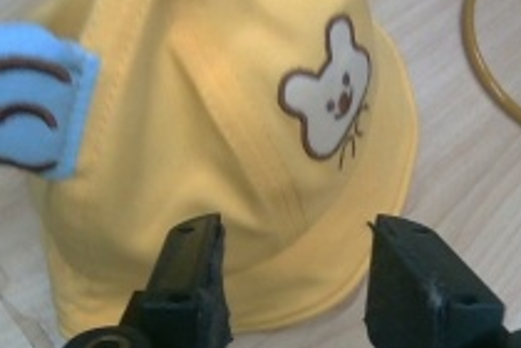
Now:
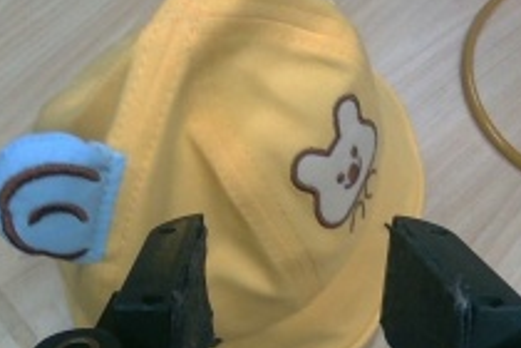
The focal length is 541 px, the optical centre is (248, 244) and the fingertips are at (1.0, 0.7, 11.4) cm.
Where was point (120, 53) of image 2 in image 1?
out of view
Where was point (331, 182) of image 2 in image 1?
[320, 109]
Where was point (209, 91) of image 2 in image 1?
[193, 1]
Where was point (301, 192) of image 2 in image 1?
[288, 116]
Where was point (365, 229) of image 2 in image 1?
[354, 170]
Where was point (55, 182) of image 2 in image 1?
[22, 78]
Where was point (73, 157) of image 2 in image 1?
[41, 51]
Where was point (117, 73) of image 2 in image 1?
out of view
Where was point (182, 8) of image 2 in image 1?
out of view
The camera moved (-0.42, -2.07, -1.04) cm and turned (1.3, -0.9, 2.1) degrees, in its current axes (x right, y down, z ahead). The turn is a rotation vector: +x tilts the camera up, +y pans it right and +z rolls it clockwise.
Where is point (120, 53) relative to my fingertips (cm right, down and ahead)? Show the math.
Same point in image 1: out of view, so can't triangulate
Depth by eye ≈ 16.4 cm
Right of the camera = (x − centre x) × depth ÷ focal length = (120 − 248) × 16.4 ÷ 541 = -3.9 cm
Down from the camera = (y − centre y) × depth ÷ focal length = (53 − 244) × 16.4 ÷ 541 = -5.8 cm
From the fingertips = (right, down, depth) − fingertips = (-3.9, -5.8, 16.4) − (1.0, 0.7, 11.4) = (-4.9, -6.5, 5.0) cm
Between the fingers? no
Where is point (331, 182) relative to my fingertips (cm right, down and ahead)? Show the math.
Same point in image 1: (320, 109)
Lens distortion: small
Corrected for the turn = (320, 109) rotated by (-1.3, 0.9, -2.1) degrees = (323, 119)
Parallax in y = 119 − 182 = -63 px
Pixels from centre = 119 − 244 = -125 px
Depth = (focal length × move down − pixels from centre × move ahead) ÷ parallax = (541 × (-2.07) − (-125) × (-1.04)) ÷ (-63) = (-1119.87 − 130) ÷ (-63) = -1249.87 ÷ (-63) = 19.8 cm
Right of the camera = (x − centre x) × depth ÷ focal length = (331 − 248) × 19.8 ÷ 541 = 3.0 cm
Down from the camera = (y − centre y) × depth ÷ focal length = (182 − 244) × 19.8 ÷ 541 = -2.3 cm
From the fingertips = (right, down, depth) − fingertips = (3.0, -2.3, 19.8) − (1.0, 0.7, 11.4) = (2.0, -3.0, 8.4) cm
Between the fingers? no
